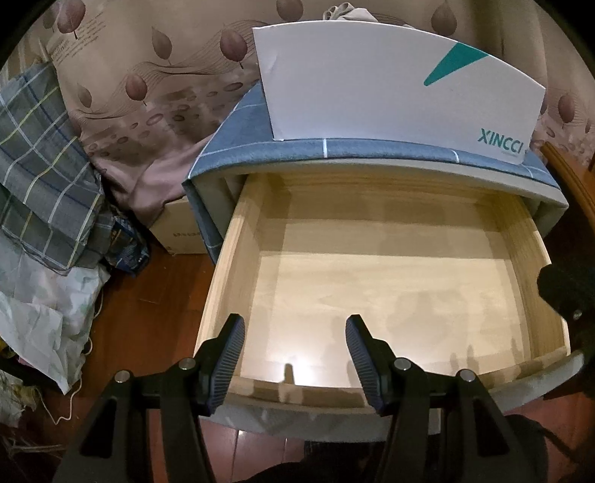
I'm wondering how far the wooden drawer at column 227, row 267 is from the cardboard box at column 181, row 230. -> That's roughly 47 centimetres.
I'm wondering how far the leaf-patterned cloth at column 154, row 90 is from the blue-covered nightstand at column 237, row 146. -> That's roughly 44 centimetres.
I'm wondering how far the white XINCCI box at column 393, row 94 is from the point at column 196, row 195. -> That's roughly 21 centimetres.
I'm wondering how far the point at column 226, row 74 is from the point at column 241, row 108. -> That's roughly 24 centimetres.
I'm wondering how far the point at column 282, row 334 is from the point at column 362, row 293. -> That's roughly 10 centimetres.
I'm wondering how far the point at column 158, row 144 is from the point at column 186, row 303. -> That's roughly 47 centimetres.
